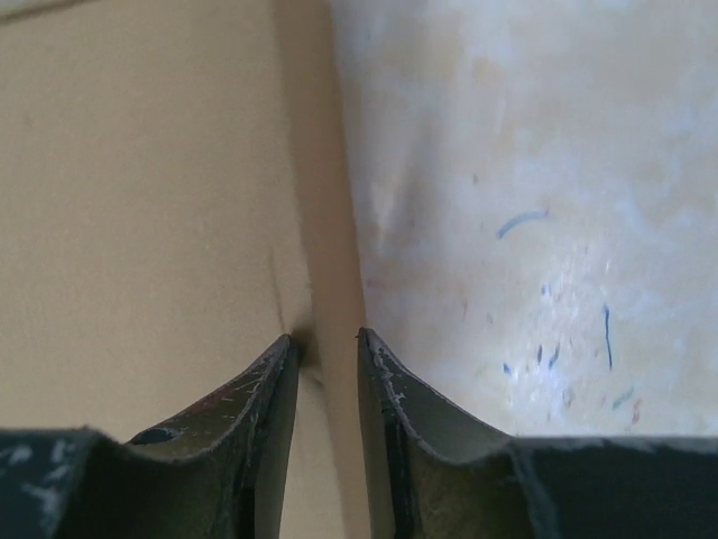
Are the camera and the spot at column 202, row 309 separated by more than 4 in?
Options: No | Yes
Yes
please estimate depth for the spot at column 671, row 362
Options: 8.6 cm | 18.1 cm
18.1 cm
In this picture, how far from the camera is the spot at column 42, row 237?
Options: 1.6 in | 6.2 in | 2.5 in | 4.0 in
6.2 in
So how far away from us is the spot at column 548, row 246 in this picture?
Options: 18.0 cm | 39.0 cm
18.0 cm
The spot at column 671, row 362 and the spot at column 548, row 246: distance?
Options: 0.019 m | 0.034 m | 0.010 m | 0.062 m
0.062 m
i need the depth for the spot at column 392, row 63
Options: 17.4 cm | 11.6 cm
17.4 cm
